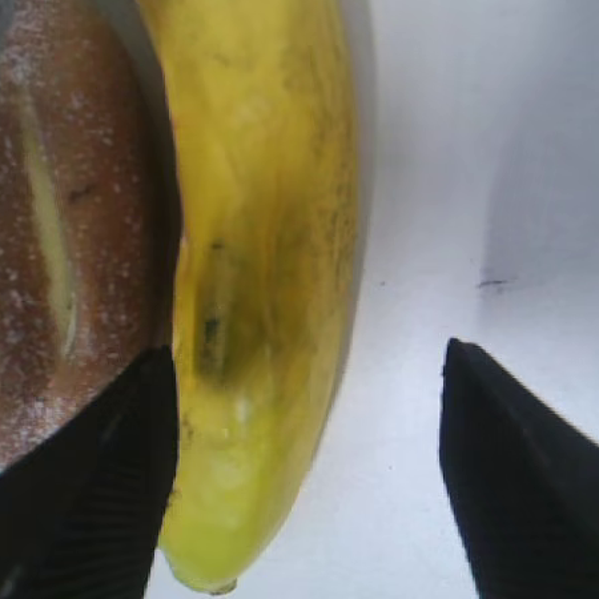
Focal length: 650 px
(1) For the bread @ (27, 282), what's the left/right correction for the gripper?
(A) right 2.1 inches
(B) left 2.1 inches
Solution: (B) left 2.1 inches
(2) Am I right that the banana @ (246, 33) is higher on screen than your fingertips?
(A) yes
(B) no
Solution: (A) yes
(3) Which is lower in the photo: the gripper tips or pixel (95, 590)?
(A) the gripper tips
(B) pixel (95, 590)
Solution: (B) pixel (95, 590)
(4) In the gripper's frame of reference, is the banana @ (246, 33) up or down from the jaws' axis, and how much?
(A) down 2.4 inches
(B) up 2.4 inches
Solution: (B) up 2.4 inches
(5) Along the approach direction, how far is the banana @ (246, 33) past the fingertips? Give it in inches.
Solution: 0.8 inches.
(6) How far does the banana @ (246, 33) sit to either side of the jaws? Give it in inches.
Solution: Left 0.4 inches.
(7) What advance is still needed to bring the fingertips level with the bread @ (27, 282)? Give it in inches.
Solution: 0.5 inches.
